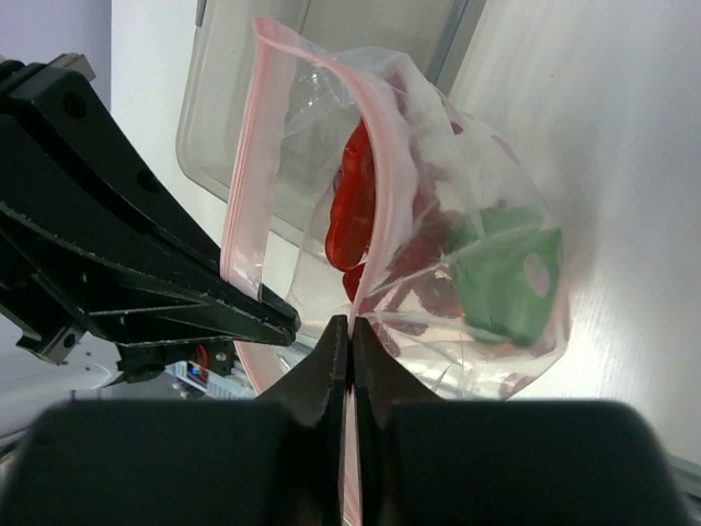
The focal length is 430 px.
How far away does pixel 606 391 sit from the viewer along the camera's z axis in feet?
1.21

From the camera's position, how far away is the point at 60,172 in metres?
0.13

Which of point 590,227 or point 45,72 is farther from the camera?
point 590,227

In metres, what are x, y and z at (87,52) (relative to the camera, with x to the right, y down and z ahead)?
(-0.462, -0.372, 0.730)

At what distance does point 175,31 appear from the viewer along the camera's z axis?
632 millimetres

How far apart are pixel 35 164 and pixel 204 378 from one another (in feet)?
1.98

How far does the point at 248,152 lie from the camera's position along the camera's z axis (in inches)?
6.06

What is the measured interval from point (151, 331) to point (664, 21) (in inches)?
16.23

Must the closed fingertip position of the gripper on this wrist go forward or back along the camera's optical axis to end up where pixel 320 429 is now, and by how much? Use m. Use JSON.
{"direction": "back", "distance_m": 0.107}

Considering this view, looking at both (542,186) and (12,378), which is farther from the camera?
(12,378)

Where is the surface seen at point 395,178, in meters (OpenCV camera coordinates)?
(0.014, -0.031, 0.149)

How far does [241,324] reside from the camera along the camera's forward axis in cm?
17.3

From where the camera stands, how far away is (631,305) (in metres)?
0.35

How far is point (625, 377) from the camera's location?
0.36 metres

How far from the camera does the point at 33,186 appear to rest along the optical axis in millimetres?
127

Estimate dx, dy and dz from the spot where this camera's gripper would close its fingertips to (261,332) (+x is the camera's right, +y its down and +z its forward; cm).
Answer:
(-3.6, 0.7, 2.5)

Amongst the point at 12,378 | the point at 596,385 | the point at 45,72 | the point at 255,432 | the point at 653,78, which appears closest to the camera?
the point at 255,432

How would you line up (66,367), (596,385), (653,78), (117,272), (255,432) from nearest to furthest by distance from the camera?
1. (255,432)
2. (117,272)
3. (653,78)
4. (596,385)
5. (66,367)

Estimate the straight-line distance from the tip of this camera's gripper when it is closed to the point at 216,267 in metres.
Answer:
0.06

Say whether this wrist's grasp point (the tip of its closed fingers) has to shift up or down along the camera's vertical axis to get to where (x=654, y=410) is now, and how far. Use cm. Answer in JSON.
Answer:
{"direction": "down", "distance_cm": 9.9}

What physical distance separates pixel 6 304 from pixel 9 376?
1.295 ft

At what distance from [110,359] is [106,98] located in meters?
0.50

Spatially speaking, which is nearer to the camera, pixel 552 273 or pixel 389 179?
pixel 389 179

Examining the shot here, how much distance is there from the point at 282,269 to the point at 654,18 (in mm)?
440

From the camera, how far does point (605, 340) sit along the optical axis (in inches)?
14.41

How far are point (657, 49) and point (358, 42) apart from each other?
0.28 m

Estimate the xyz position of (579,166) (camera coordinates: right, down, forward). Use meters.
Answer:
(0.192, -0.087, 0.363)
